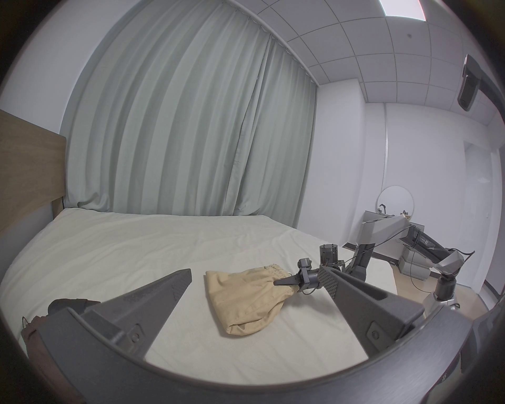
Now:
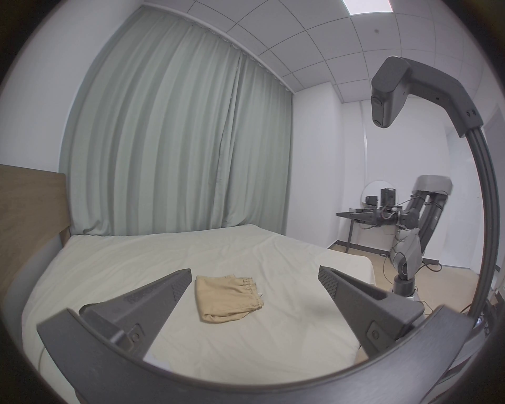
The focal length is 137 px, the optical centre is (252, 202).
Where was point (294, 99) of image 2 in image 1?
[319, 91]
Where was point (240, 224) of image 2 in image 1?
[253, 214]
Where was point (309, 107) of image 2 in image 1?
[334, 102]
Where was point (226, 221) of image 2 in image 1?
[238, 209]
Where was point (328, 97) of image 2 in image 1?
[354, 94]
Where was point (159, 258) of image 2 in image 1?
[163, 242]
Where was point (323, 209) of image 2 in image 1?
[339, 208]
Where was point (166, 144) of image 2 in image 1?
[184, 115]
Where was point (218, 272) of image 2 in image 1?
[237, 266]
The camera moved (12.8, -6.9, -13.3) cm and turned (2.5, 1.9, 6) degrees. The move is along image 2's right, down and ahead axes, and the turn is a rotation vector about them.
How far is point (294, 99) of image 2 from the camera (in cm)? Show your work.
Same point in image 1: (319, 91)
Lens distortion: too large to triangulate
Depth by eye ≈ 223.5 cm
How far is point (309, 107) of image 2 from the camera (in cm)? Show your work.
Same point in image 1: (334, 102)
Lens distortion: too large to triangulate
Depth by eye ≈ 204.4 cm
